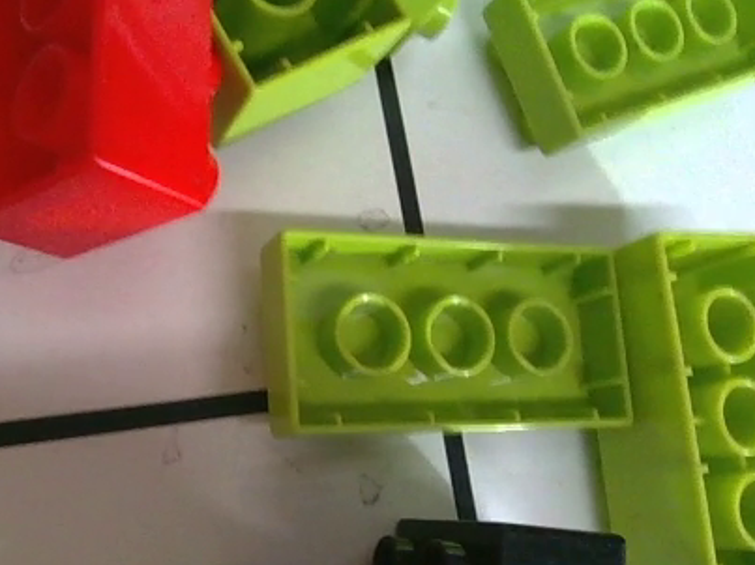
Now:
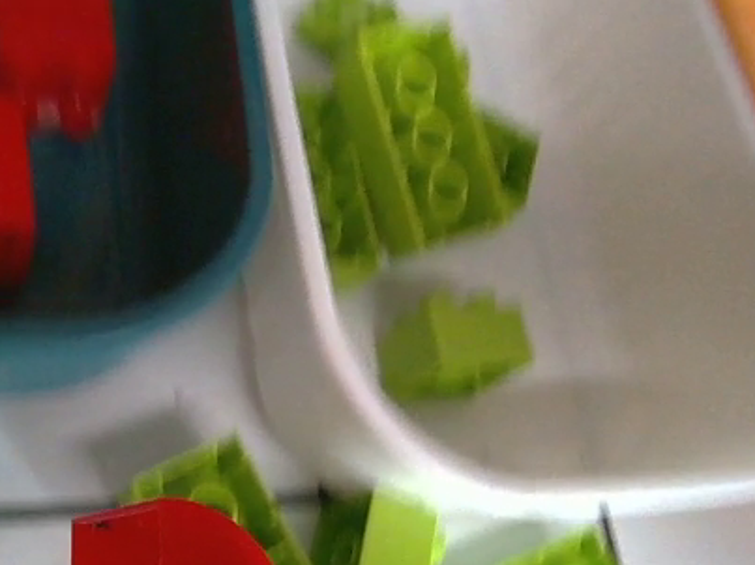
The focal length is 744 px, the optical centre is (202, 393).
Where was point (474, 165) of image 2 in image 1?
out of view
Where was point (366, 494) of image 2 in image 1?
out of view
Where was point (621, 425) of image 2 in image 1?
out of view
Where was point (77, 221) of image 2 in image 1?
out of view
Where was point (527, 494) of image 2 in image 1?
out of view
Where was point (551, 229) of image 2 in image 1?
out of view
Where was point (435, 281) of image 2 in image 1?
out of view
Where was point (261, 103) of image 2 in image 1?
out of view
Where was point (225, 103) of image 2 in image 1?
out of view
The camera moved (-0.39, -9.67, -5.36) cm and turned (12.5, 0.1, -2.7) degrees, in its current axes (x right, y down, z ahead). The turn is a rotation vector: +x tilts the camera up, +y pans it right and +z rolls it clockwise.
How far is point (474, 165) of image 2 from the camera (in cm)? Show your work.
In image 1: out of view, so can't triangulate
Estimated depth: about 22.1 cm
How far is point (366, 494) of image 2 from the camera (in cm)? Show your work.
In image 1: out of view, so can't triangulate
Estimated depth: about 18.9 cm
